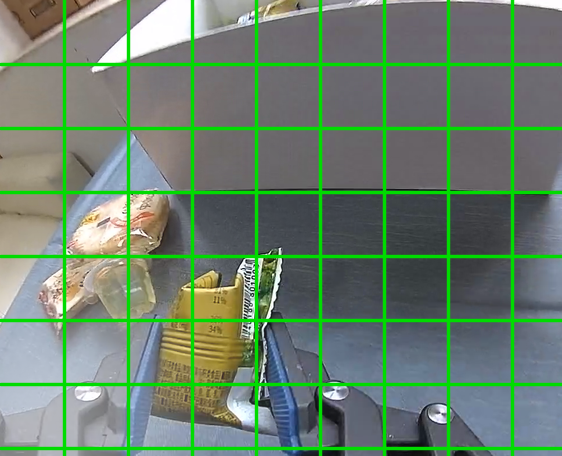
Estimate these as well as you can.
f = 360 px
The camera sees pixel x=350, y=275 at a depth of nineteen centimetres.
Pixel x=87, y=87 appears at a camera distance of fifty-two centimetres.
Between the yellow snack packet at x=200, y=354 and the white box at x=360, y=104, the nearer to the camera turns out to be the yellow snack packet.
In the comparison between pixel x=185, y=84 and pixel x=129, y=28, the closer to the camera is pixel x=185, y=84.
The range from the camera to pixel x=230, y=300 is ten centimetres.
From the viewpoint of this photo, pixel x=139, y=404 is seven centimetres away.
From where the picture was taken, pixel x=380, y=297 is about eighteen centimetres away.
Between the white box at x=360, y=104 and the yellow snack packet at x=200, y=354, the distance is fourteen centimetres.
